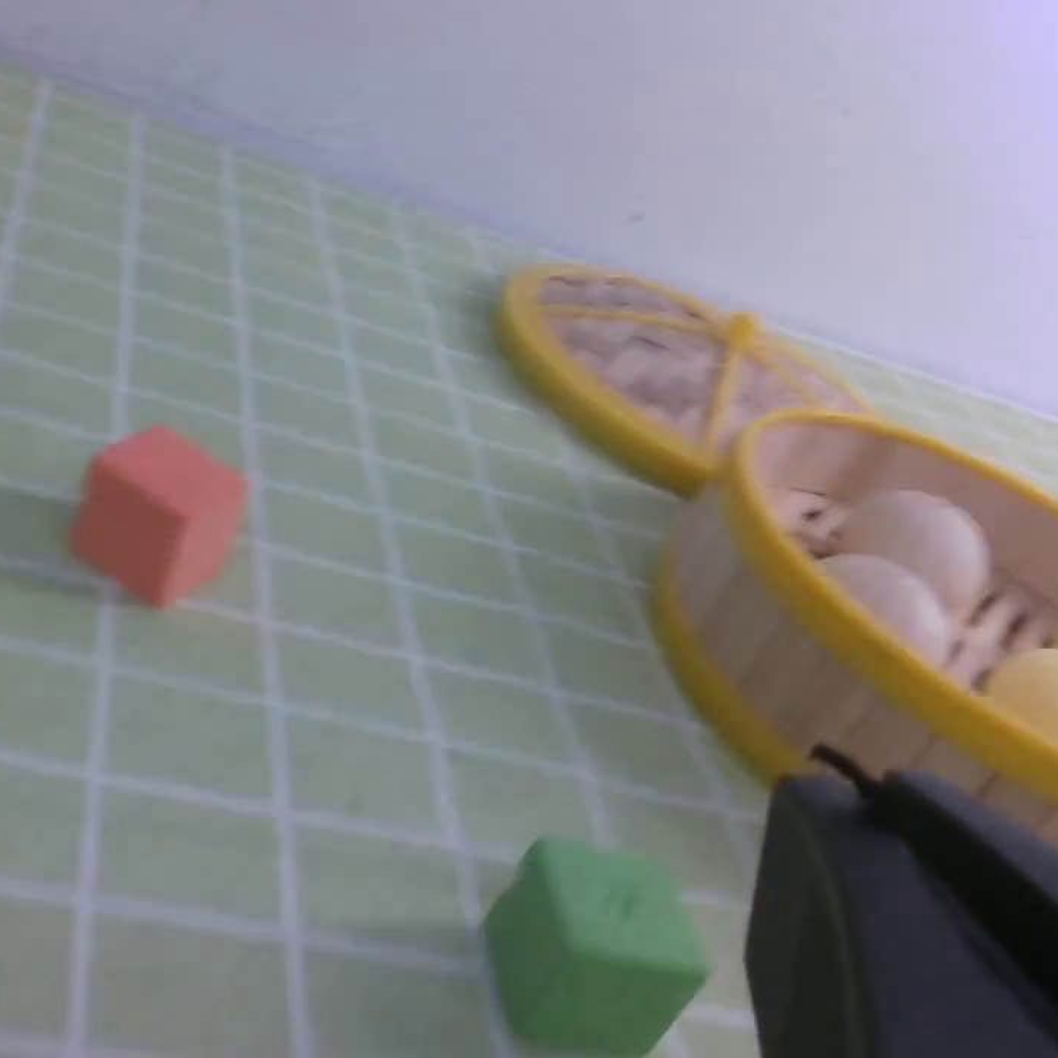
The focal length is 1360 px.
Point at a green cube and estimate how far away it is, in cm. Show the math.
Location: (598, 957)
Edges: (485, 932), (707, 970)
Span in the image = sqrt((707 - 485)^2 + (970 - 932)^2) = 225 px
Physical span ≈ 5.2 cm
Depth = focal length * physical span / span in the image = 1360 * 5.2 / 225 = 31.4 cm
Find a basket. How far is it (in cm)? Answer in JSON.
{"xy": [798, 676], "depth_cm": 41.7}
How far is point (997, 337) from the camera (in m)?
0.834
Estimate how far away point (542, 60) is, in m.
0.724
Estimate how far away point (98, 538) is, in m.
0.384
